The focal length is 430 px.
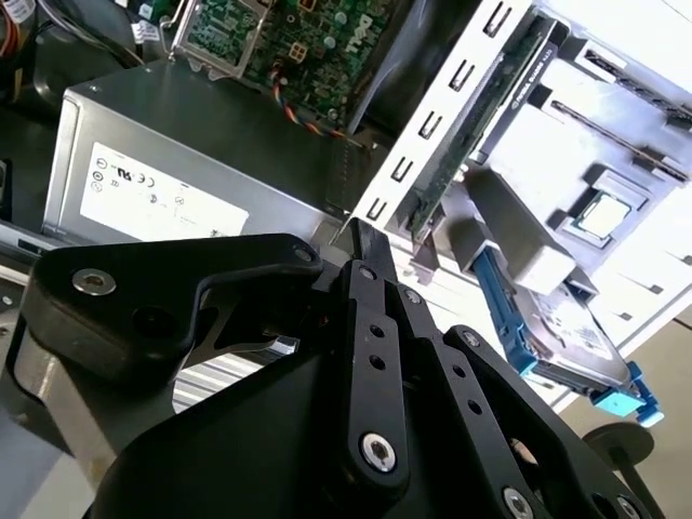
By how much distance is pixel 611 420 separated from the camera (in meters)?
1.769

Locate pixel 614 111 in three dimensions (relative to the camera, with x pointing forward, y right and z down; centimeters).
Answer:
(33.1, 21.1, -11.5)

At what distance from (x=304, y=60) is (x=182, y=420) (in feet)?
0.972

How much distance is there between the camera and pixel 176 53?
0.935ft

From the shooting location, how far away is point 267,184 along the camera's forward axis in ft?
0.689

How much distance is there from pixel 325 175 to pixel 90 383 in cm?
20.2

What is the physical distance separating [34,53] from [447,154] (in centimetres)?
30.8

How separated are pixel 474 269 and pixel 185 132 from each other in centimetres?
25.6

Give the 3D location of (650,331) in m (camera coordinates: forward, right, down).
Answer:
(0.457, 0.330, 0.079)

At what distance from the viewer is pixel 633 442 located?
5.992 ft

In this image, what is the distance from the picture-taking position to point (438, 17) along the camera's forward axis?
6.74 inches

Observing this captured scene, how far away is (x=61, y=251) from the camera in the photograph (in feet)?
0.241

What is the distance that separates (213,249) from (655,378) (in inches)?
80.61

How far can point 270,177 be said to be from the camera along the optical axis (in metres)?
0.216

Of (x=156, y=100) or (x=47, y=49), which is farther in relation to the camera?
(x=47, y=49)

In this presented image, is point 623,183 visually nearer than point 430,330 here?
No

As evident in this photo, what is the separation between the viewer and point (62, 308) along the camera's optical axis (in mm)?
64

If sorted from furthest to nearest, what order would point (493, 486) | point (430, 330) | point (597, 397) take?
point (597, 397) > point (430, 330) > point (493, 486)

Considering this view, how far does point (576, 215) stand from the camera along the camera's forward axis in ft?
1.241

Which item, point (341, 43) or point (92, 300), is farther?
point (341, 43)

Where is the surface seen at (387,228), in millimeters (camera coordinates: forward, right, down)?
(392, 39, -27)

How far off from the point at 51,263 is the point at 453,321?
422 millimetres

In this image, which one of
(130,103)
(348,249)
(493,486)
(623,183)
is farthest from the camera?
(623,183)
